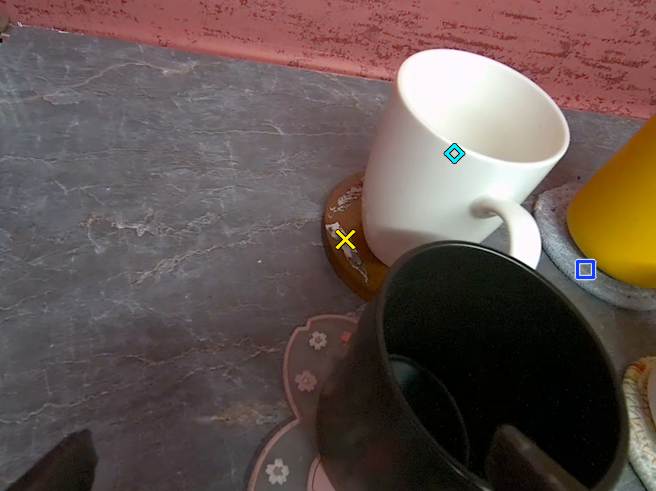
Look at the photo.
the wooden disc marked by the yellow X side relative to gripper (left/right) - right
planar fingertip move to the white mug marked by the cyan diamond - right by 6.9 cm, up by 3.7 cm
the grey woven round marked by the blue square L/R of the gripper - right
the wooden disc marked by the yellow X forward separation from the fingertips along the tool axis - 16.5 cm
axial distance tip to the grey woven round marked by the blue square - 17.8 cm
